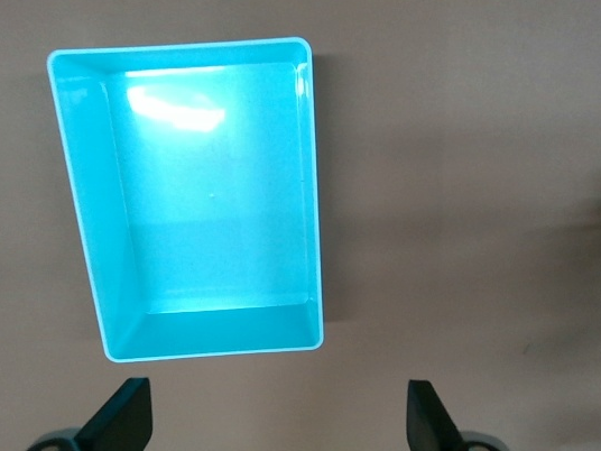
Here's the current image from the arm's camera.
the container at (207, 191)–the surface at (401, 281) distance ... 27.6 cm
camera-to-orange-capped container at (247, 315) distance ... not visible
